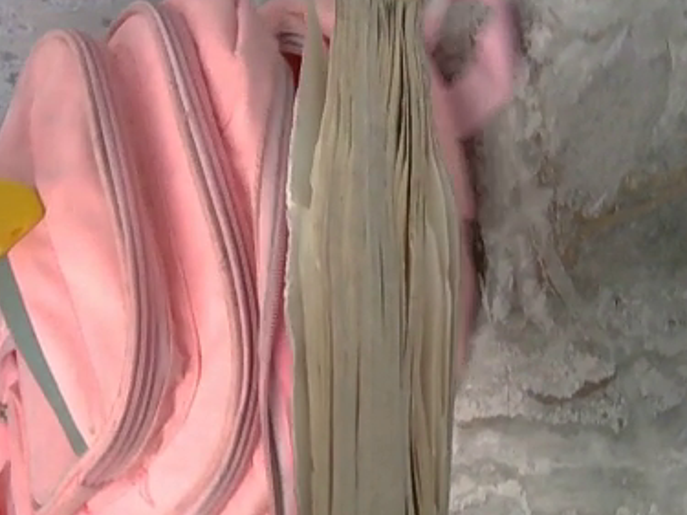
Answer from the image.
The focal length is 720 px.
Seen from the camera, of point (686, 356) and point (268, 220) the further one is point (268, 220).
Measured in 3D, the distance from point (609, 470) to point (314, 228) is 22 cm.
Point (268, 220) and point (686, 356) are 15 cm apart.
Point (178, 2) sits 33 cm from the camera.
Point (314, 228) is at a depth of 6 cm.
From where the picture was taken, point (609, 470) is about 24 cm away.
